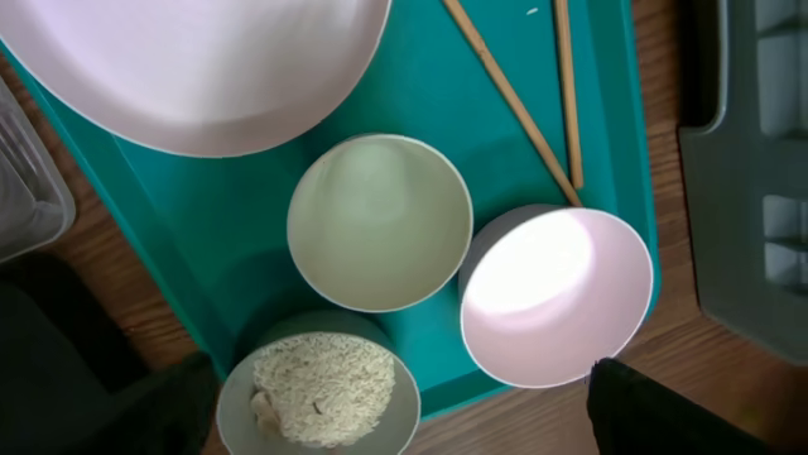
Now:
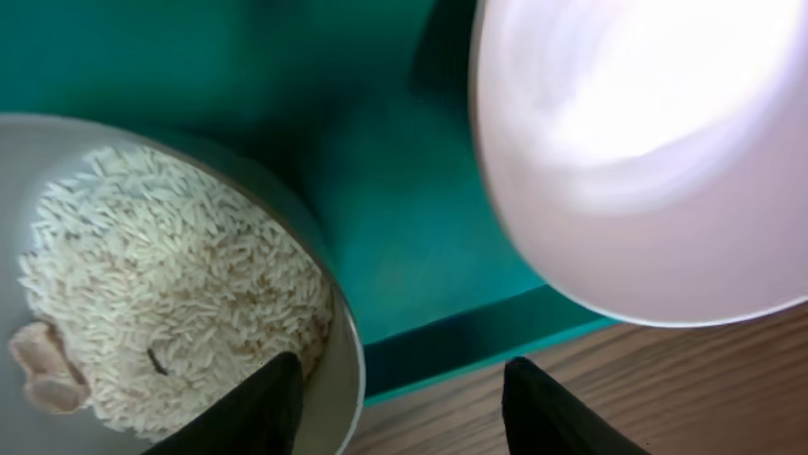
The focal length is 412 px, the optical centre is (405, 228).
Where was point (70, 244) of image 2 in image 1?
[278, 354]
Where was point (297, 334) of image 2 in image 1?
[378, 392]
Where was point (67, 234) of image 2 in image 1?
[276, 349]
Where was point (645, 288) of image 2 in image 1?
[529, 371]
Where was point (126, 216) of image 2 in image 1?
[306, 342]
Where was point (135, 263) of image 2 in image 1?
[307, 363]
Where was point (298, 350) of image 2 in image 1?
[379, 400]
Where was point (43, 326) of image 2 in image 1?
[263, 393]
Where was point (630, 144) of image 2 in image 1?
[527, 303]
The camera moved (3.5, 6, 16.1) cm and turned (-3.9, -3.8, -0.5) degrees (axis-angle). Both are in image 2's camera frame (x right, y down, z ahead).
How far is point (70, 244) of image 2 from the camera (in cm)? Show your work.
Same point in image 1: (278, 354)
Lens distortion: small
Corrected for the turn = (278, 354) rotated by (3.9, 3.8, 0.5) degrees = (308, 321)
Parallax in x = 308 − 70 = 238 px
Pixels from centre = 308 − 405 = -97 px
Depth = (focal length × move right − pixels from centre × move ahead) ÷ parallax = (412 × 3.5 − (-97) × 16.1) ÷ 238 = (1442 − (-1561.7)) ÷ 238 = 3003.7 ÷ 238 = 12.6 cm
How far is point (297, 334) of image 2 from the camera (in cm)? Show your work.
Same point in image 1: (378, 392)
Lens distortion: small
Corrected for the turn = (378, 392) rotated by (3.9, 3.8, 0.5) degrees = (404, 360)
Parallax in x = 404 − 297 = 107 px
Pixels from centre = 404 − 405 = -1 px
Depth = (focal length × move right − pixels from centre × move ahead) ÷ parallax = (412 × 3.5 − (-1) × 16.1) ÷ 107 = (1442 − (-16.1)) ÷ 107 = 1458.1 ÷ 107 = 13.6 cm
